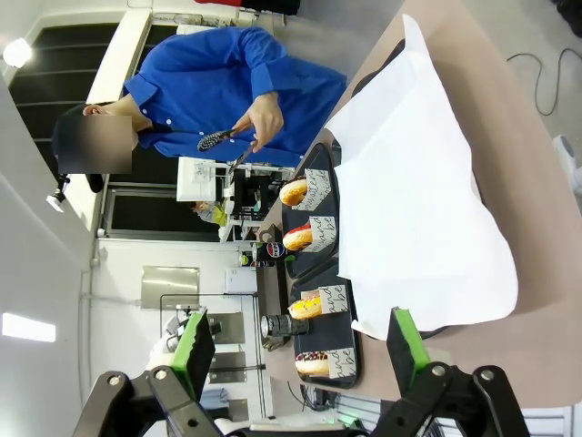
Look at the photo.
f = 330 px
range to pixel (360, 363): 55.2 cm
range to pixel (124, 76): 319.3 cm
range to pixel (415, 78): 40.7 cm
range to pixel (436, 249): 34.7 cm
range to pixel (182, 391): 8.4 cm
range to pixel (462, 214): 32.3 cm
